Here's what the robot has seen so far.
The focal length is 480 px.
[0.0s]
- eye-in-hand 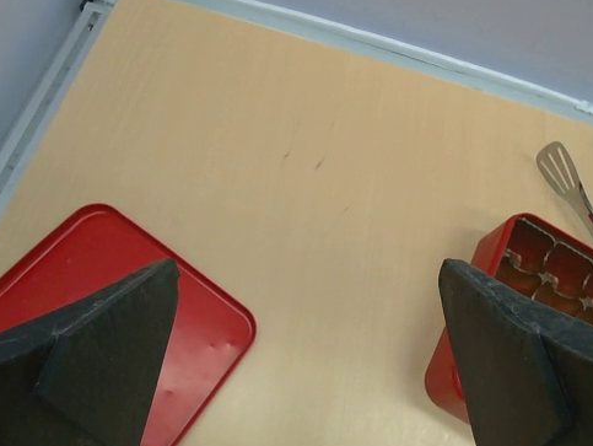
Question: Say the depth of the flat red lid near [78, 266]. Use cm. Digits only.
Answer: 41.0

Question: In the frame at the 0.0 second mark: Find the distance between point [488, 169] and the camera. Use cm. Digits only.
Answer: 51.1

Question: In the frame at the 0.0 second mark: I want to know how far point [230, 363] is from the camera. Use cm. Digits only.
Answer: 39.5

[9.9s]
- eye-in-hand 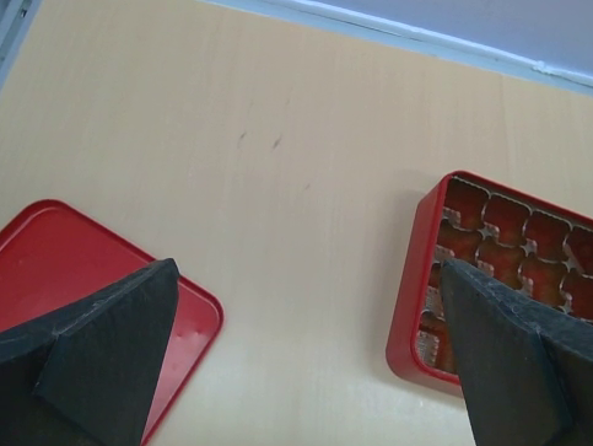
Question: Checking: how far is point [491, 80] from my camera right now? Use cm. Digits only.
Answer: 55.3

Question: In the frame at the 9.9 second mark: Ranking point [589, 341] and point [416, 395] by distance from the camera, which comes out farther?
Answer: point [416, 395]

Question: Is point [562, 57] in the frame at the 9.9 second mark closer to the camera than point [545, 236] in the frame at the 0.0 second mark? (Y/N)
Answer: N

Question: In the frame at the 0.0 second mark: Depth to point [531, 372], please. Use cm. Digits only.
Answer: 8.3

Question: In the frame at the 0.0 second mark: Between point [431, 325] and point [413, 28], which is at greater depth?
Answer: point [413, 28]

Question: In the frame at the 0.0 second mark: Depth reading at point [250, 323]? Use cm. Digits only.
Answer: 41.0

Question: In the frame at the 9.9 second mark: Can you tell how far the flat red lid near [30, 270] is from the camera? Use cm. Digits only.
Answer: 39.4

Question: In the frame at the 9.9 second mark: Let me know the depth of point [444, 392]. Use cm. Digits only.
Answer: 40.9

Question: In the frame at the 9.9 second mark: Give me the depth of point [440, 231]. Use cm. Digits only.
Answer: 42.5

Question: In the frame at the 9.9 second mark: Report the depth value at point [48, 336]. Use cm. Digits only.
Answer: 9.1

